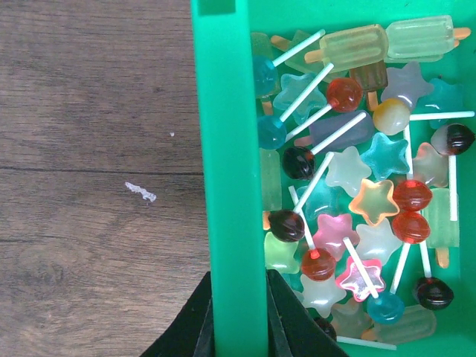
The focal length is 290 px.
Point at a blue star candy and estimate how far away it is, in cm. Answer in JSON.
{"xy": [384, 156], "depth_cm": 12.3}
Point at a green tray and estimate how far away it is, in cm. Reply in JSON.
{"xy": [224, 22], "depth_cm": 5.7}
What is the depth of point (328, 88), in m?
0.121
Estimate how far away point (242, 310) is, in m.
0.063
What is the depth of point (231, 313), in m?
0.063
